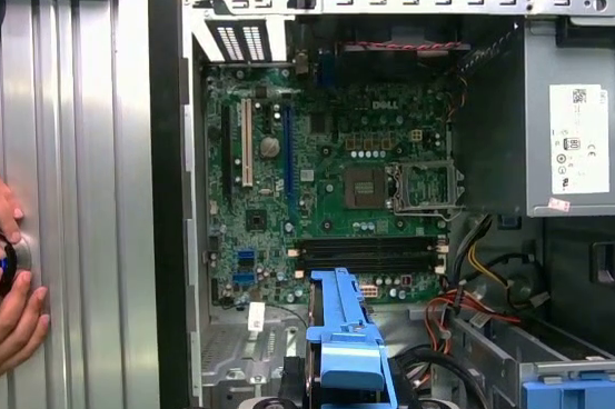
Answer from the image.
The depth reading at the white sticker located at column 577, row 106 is 311 millimeters.
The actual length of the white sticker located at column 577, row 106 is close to 77 millimeters.
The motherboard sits 445 millimeters from the camera.
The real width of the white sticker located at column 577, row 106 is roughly 42 millimeters.
